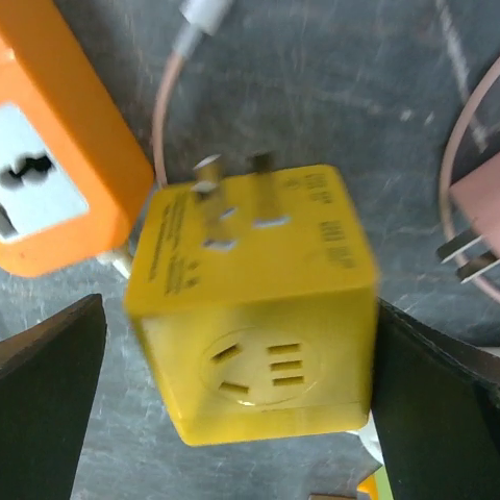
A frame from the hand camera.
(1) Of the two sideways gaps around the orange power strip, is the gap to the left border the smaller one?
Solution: Yes
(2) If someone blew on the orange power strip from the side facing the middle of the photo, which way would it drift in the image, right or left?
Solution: Left
